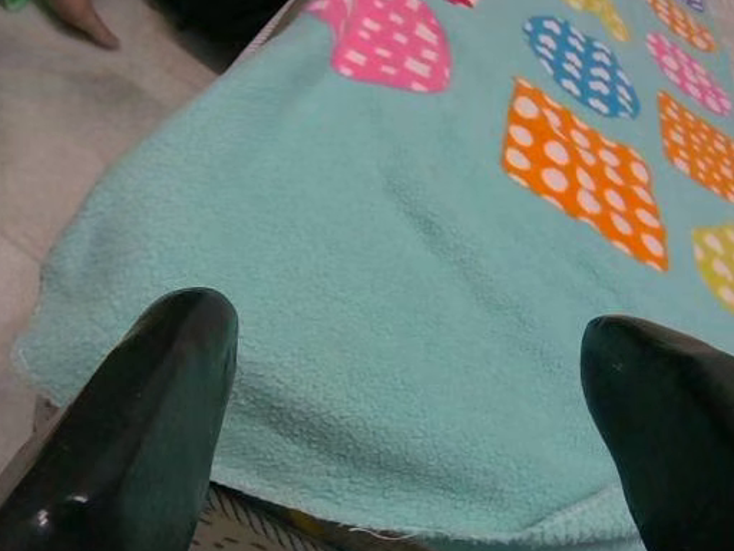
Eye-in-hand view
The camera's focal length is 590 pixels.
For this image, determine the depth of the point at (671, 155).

51.0 centimeters

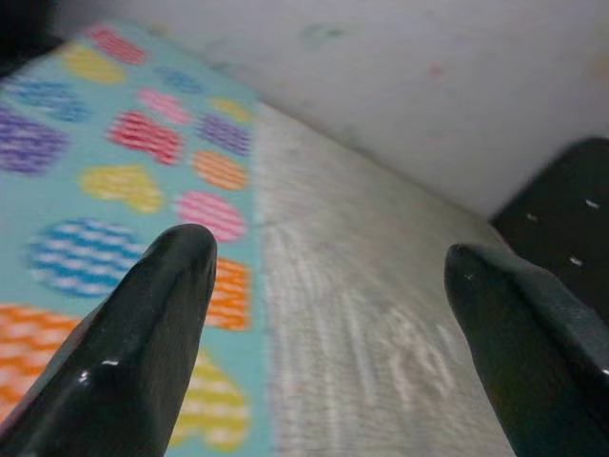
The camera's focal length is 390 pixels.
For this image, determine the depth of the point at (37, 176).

56.3 centimeters

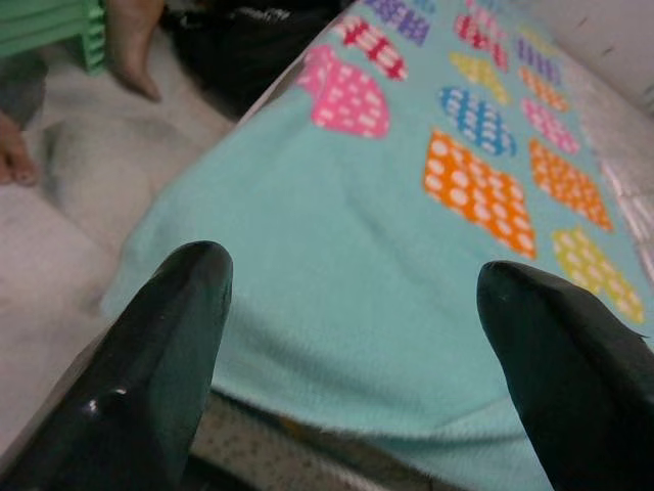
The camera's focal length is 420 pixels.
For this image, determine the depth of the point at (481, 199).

42.2 centimeters

